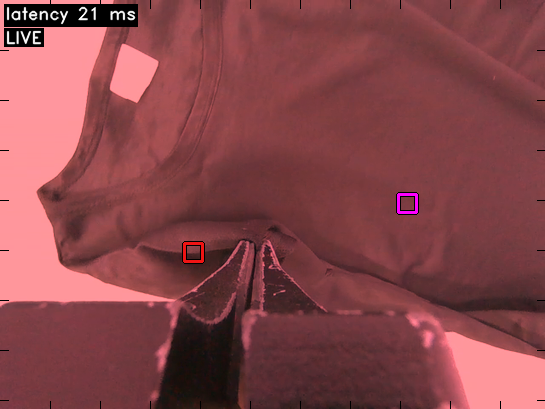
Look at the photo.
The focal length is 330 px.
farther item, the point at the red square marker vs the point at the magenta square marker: the point at the magenta square marker
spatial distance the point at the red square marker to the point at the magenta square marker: 8.1 in
